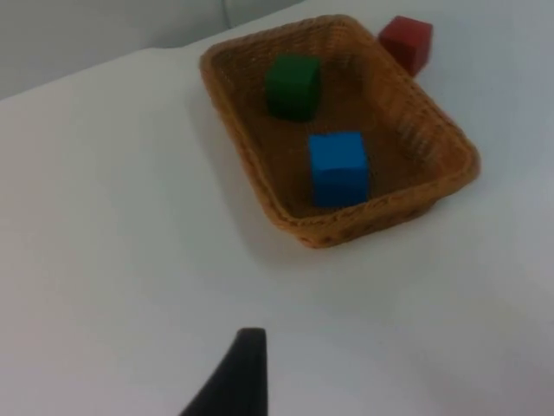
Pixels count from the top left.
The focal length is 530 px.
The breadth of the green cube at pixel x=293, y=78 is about 6.1 cm.
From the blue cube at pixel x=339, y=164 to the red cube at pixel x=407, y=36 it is 23.2 cm.
